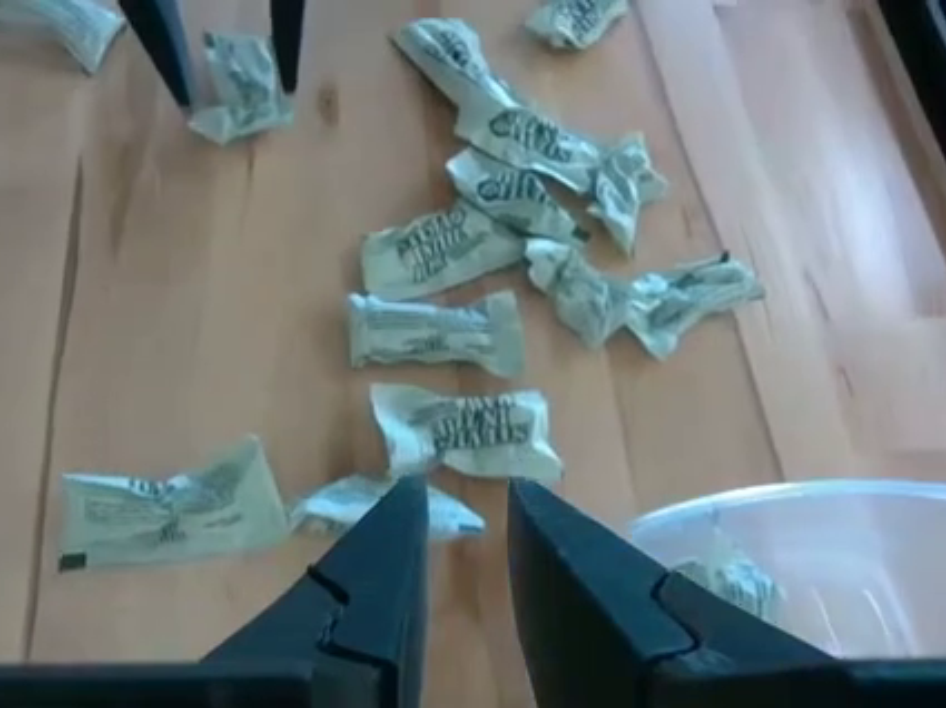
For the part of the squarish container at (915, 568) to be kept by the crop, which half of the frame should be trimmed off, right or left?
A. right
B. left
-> B
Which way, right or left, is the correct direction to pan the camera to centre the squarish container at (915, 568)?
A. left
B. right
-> B
